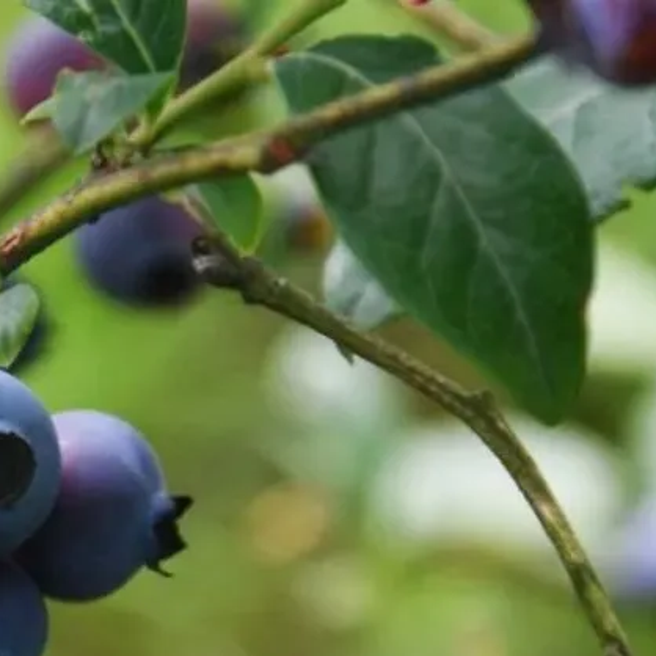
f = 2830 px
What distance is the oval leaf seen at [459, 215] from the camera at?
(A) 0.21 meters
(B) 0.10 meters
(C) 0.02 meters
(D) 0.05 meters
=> A
